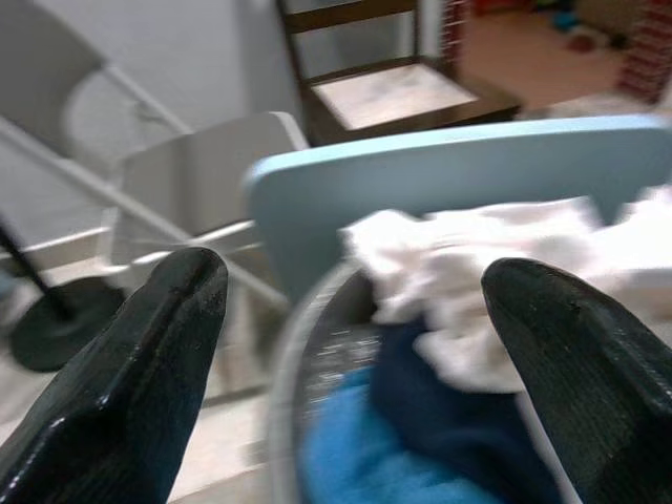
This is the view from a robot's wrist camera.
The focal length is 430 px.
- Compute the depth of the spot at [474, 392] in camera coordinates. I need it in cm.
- Roughly 18.8 cm.
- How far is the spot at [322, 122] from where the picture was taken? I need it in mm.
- Roughly 842 mm.
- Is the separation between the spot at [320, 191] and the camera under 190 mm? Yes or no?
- No.
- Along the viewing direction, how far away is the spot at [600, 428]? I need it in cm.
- Roughly 6.7 cm.
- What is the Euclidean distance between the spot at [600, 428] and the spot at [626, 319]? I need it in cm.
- Roughly 1.8 cm.
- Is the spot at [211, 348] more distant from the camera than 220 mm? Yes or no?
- No.
